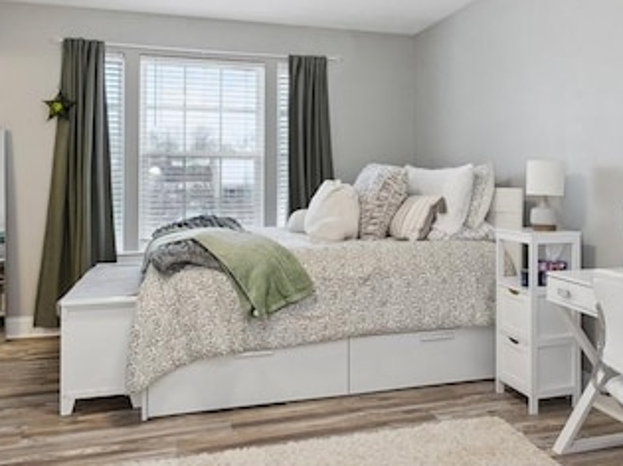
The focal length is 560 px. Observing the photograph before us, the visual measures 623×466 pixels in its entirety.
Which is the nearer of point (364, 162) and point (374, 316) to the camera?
point (374, 316)

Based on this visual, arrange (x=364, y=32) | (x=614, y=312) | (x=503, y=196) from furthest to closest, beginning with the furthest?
(x=364, y=32)
(x=503, y=196)
(x=614, y=312)

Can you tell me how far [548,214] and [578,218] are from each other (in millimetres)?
283

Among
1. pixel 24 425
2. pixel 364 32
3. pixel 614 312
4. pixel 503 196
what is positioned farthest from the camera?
pixel 364 32

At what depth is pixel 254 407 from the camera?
9.78 feet

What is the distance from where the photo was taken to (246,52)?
182 inches

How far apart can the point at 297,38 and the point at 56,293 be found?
112 inches

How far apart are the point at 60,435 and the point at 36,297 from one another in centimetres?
197

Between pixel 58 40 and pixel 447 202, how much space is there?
3.18 meters

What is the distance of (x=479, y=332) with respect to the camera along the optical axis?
129 inches

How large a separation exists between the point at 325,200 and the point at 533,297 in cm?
137

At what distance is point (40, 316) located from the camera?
432 cm

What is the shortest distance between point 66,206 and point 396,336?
273 centimetres

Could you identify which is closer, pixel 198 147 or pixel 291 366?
pixel 291 366

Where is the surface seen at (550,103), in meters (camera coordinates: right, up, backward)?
(1.46, 0.79, -3.28)

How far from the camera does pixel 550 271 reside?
2771mm

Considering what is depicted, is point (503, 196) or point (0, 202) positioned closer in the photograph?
point (503, 196)

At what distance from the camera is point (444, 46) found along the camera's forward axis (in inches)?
177

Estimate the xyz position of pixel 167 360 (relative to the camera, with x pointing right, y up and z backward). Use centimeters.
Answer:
(-69, -61, -277)

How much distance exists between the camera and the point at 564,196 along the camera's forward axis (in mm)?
3258

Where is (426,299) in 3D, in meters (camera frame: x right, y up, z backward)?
(0.65, -0.36, -3.14)

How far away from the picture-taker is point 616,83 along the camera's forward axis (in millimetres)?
2776

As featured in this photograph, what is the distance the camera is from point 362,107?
16.3ft
